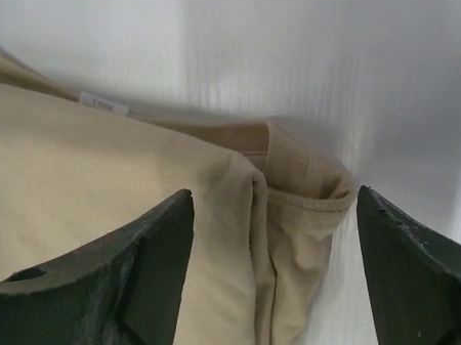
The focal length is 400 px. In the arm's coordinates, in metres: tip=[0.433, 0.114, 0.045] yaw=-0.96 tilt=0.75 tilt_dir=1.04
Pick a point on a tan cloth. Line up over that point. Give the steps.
Tan cloth: at (57, 171)
Where the gripper would land: (290, 186)
Error right in the picture ≈ -0.108 m
Error up in the picture ≈ -0.001 m
Picture right, in the arm's axes = (cos(yaw), sin(yaw)) = (cos(-0.96), sin(-0.96)) = (0.574, -0.819)
Picture up, in the arm's axes = (-sin(yaw), cos(yaw)) = (0.819, 0.574)
Move = error right × picture right + error up × picture up = -0.108 × (0.574, -0.819) + (-0.001) × (0.819, 0.574) = (-0.063, 0.088) m
New position = tip + move = (0.433, 0.114) + (-0.063, 0.088) = (0.370, 0.202) m
Distance to move = √((-0.063)² + 0.088²) = 0.108 m
Lined up before moving (within 0.02 m)? 0.108 ≥ 0.02, so no
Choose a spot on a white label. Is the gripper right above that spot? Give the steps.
White label: at (87, 99)
Where the gripper would land: (290, 186)
Error right in the picture ≈ -0.112 m
Error up in the picture ≈ 0.030 m
Picture right, in the arm's axes = (cos(yaw), sin(yaw)) = (cos(-0.96), sin(-0.96)) = (0.574, -0.819)
Picture up, in the arm's axes = (-sin(yaw), cos(yaw)) = (0.819, 0.574)
Move = error right × picture right + error up × picture up = -0.112 × (0.574, -0.819) + 0.030 × (0.819, 0.574) = (-0.040, 0.109) m
New position = tip + move = (0.433, 0.114) + (-0.040, 0.109) = (0.393, 0.223) m
Distance to move = √((-0.040)² + 0.109²) = 0.116 m
Lined up (within 0.02 m)? 0.116 ≥ 0.02, so no
